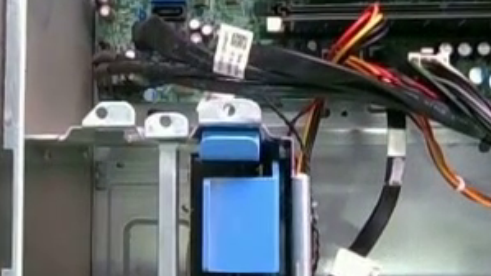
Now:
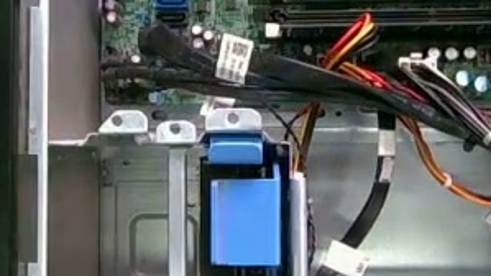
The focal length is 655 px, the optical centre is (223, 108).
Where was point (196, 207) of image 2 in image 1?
[188, 209]
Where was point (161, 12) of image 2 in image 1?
[158, 6]
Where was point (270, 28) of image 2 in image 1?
[272, 22]
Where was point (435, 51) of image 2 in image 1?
[448, 47]
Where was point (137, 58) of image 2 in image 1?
[131, 53]
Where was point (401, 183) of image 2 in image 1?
[410, 189]
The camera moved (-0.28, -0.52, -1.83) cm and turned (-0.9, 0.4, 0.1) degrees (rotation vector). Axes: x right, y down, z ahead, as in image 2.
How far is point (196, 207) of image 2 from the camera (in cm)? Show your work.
Match in image 1: (188, 209)
Lens distortion: small
Corrected for the turn = (188, 209) rotated by (0.9, -0.4, -0.1) degrees = (184, 199)
Shift in x = 184 - 196 = -12 px
Pixels from centre = 184 - 223 = -39 px
Depth = (focal length × move right - pixels from centre × move ahead) / shift = (655 × (-0.28) - (-39) × (-1.83)) / (-12) = (-183.4 - 71.37) / (-12) = -254.77 / (-12) = 21.2 cm
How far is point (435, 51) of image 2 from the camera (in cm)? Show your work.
Match in image 1: (448, 47)
Lens distortion: small
Corrected for the turn = (448, 47) rotated by (0.9, -0.4, -0.1) degrees = (443, 36)
Shift in y = 36 - 51 = -15 px
Pixels from centre = 36 - 108 = -72 px
Depth = (focal length × move down - pixels from centre × move ahead) / shift = (655 × (-0.52) - (-72) × (-1.83)) / (-15) = (-340.6 - 131.76) / (-15) = -472.36 / (-15) = 31.5 cm
